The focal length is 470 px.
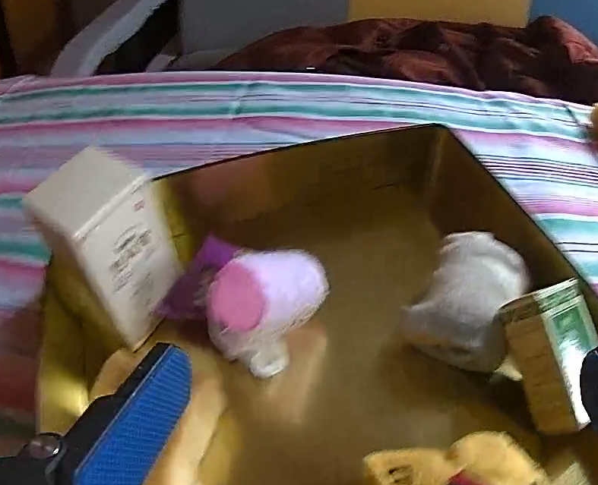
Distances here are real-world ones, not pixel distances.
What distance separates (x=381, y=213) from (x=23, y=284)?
0.27m

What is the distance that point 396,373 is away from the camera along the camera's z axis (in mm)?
251

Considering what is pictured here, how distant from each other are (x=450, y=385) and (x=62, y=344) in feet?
0.71

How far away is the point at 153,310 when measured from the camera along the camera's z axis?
0.877ft

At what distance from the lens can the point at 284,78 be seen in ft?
1.59

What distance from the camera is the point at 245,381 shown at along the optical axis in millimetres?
252

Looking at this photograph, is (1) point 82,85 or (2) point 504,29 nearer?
(1) point 82,85

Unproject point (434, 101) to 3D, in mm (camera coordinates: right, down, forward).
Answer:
(135, -144, 446)

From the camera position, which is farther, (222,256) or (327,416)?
(222,256)

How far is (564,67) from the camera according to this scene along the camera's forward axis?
0.65 metres

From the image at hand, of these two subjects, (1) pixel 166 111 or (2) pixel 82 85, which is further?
(2) pixel 82 85

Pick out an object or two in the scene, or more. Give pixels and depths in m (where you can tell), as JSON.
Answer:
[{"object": "cream carton", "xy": [106, 240], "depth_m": 0.215}, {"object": "gold-lined box", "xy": [387, 165], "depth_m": 0.335}, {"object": "dark red blanket", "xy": [479, 55]}, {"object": "pink-capped plush", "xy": [266, 294], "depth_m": 0.211}, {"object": "green-printed carton", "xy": [551, 362], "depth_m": 0.194}]

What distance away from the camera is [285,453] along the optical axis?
22.4 centimetres

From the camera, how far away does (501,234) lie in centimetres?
27.8

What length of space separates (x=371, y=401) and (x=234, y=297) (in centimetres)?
9.4

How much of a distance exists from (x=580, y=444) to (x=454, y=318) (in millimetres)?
106

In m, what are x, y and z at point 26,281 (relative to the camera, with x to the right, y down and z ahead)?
(-0.203, 0.032, 0.304)

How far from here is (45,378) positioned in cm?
20.1
